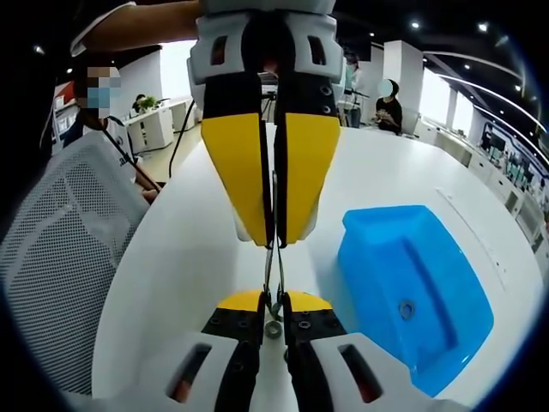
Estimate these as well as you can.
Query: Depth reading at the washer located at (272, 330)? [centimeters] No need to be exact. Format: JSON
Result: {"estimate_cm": 12}
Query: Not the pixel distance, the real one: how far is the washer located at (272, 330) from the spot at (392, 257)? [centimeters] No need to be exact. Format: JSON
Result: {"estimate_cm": 15}
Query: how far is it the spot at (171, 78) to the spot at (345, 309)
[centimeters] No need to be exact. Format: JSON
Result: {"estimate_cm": 510}
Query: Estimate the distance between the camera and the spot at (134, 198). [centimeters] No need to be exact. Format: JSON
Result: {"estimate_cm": 21}
